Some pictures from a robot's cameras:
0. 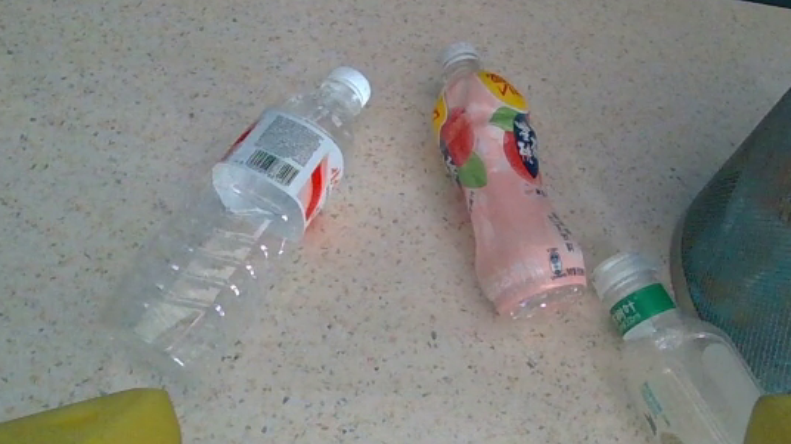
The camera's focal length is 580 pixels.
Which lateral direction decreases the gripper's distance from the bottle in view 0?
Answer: right
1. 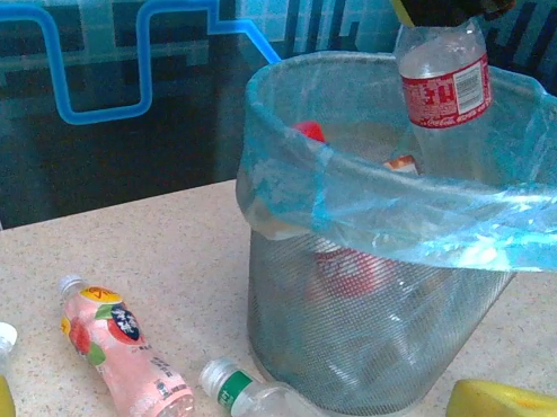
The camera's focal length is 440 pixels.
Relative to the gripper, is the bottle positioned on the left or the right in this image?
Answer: left
